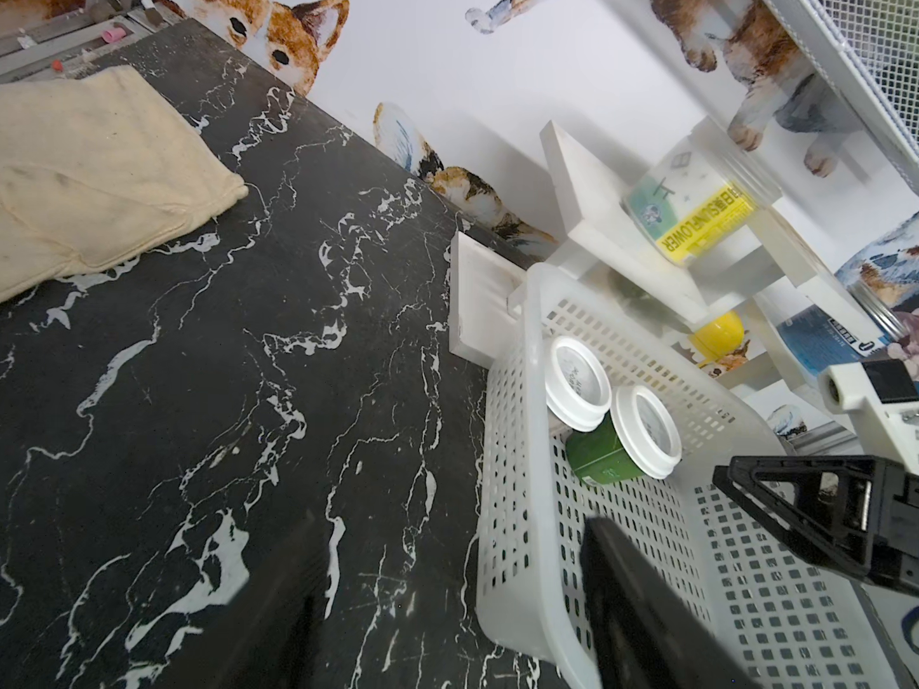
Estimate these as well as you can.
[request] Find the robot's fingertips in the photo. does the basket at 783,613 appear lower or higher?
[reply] lower
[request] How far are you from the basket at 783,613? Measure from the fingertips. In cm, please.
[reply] 43.8 cm
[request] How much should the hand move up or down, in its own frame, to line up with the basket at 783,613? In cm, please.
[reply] down: 30.2 cm
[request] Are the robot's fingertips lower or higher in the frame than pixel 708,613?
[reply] higher
